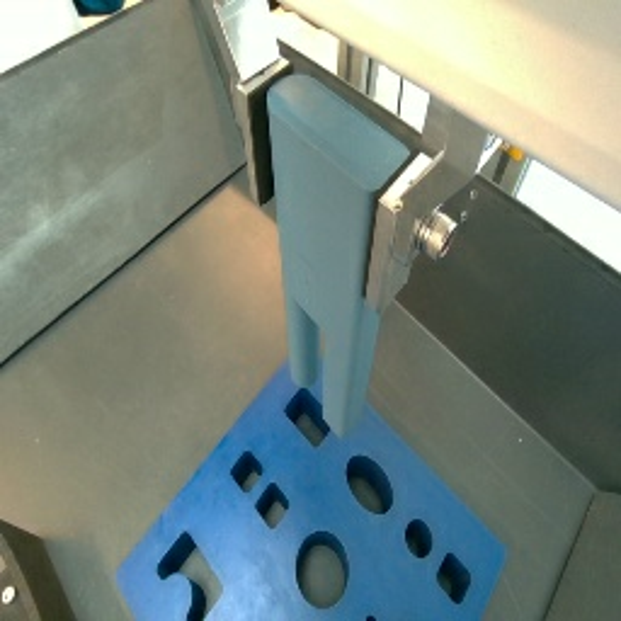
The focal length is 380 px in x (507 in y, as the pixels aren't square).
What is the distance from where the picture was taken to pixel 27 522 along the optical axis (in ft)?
1.22

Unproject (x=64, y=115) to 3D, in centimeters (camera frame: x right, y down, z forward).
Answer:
(-29.7, -18.2, 46.5)

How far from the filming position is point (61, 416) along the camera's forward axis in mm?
420

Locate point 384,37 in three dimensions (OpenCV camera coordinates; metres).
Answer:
(0.018, -0.045, 0.082)

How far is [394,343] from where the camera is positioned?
18.08 inches

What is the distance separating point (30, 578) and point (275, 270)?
1.114 ft

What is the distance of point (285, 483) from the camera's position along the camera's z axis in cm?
33.9

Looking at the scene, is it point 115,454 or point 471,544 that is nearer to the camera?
point 471,544

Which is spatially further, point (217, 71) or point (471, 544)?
point (217, 71)

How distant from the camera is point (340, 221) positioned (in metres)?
0.12

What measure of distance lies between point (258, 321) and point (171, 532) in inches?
8.13

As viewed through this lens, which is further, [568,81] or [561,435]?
[561,435]

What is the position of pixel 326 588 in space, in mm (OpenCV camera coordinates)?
(21, 190, 342)

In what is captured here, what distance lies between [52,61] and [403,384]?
1.666ft

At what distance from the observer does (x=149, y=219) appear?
1.717 ft

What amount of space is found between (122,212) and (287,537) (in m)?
0.38

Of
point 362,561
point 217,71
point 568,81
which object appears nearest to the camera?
point 568,81

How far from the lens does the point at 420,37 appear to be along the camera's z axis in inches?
3.00

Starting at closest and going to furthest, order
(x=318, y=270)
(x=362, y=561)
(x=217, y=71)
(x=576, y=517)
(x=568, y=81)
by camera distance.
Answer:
1. (x=568, y=81)
2. (x=318, y=270)
3. (x=362, y=561)
4. (x=576, y=517)
5. (x=217, y=71)

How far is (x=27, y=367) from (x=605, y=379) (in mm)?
608

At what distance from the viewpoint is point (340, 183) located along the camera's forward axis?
112 millimetres

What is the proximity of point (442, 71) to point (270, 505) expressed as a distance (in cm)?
34.1

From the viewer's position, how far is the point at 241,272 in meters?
0.50
